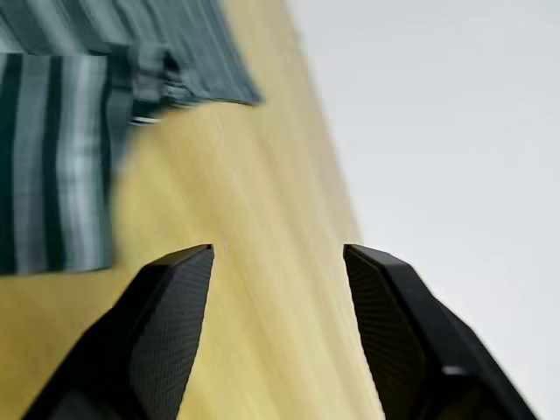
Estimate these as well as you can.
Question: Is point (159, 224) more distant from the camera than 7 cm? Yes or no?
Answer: yes

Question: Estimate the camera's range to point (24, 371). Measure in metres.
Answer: 0.106 m

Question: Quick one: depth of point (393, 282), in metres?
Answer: 0.066 m

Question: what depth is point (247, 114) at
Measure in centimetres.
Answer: 33.6 cm

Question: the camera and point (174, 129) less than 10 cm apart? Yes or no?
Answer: no

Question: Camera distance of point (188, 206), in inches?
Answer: 8.0 in

